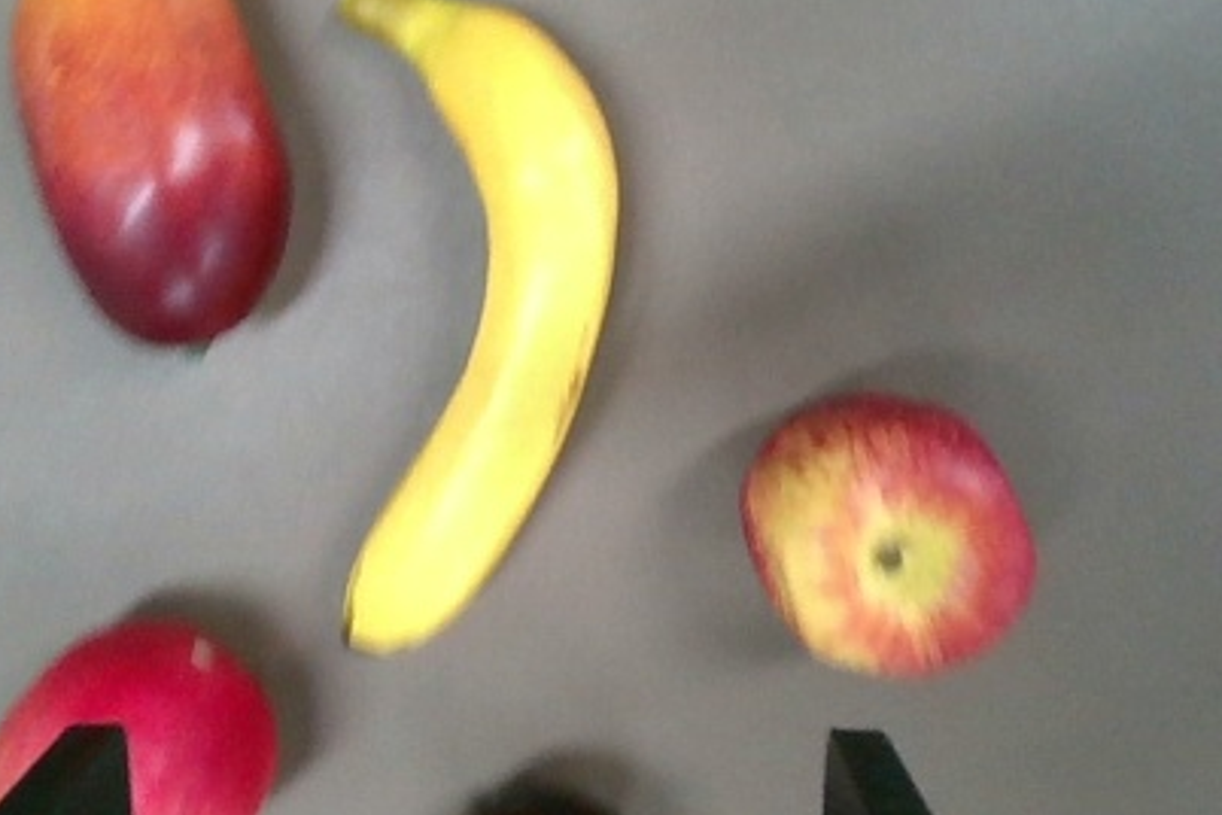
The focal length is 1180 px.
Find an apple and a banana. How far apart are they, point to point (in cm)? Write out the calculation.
Apple: at (889, 536), depth ≈ 28.8 cm
Banana: at (518, 104), depth ≈ 30.8 cm
Gap across the image ≈ 14.3 cm
Depth gap = 30.8 − 28.8 = 2.0 cm
Distance = √(gap across the image² + depth gap²) = √(14.3² + 2.0²) = 14.4 cm
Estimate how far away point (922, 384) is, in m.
0.34
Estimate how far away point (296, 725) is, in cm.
37.0
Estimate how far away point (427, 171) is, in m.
0.34
